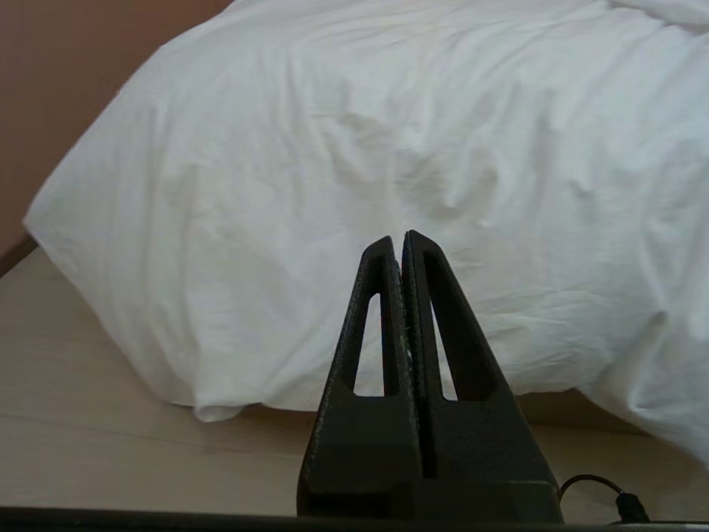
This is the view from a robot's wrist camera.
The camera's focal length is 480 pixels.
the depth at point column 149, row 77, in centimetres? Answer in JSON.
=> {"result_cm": 61.1}
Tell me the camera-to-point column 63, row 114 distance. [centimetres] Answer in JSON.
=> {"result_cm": 146.3}
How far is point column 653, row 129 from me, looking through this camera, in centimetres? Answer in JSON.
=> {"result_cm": 43.6}
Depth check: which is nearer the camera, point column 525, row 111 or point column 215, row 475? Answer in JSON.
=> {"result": "point column 525, row 111"}
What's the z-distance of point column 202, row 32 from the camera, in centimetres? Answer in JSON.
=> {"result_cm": 65.9}
